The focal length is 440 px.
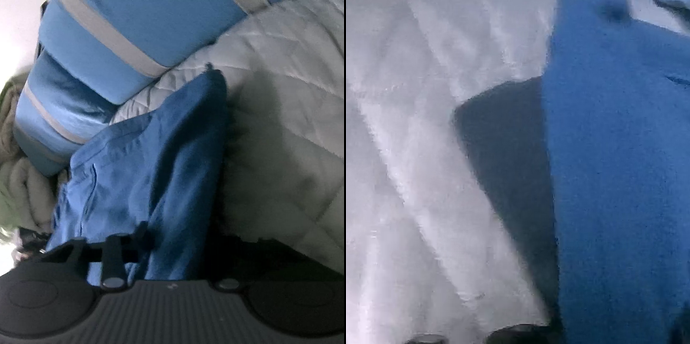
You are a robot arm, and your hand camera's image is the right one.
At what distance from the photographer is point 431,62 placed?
16.3 cm

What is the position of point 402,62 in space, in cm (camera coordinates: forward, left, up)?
(15.3, 4.4, 4.0)

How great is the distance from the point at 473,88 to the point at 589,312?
0.100m

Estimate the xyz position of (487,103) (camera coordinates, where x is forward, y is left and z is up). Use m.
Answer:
(0.177, 0.013, 0.028)

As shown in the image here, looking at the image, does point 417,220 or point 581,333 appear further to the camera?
point 417,220

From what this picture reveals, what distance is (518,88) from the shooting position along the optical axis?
19.3 cm

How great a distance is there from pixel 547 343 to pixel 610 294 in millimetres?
28

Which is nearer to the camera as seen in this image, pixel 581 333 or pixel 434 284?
pixel 581 333

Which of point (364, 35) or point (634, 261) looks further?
point (364, 35)

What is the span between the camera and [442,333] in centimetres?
13.0

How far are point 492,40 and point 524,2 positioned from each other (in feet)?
0.139

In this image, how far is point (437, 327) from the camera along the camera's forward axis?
0.425 feet

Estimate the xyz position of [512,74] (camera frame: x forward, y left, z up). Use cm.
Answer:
(19.4, 0.4, 4.4)

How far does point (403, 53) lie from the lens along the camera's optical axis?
0.504ft

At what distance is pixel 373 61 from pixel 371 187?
0.148 ft

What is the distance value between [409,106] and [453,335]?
7.8 centimetres

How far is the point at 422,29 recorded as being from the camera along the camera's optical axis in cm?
16.4

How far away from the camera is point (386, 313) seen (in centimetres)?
11.9

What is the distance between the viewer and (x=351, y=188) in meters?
0.125

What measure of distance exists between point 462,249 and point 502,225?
21 mm

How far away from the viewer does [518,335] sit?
0.101 metres
